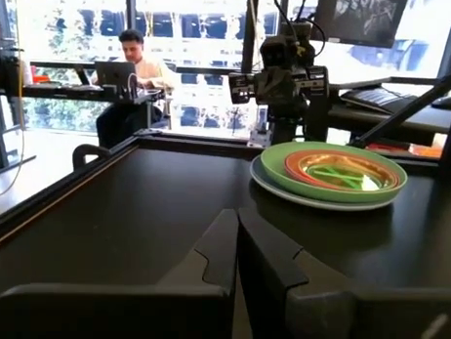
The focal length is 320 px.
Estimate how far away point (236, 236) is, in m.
0.08
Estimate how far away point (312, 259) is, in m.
0.07
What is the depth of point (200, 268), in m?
0.07
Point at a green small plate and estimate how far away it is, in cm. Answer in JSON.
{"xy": [274, 154], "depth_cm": 60.4}
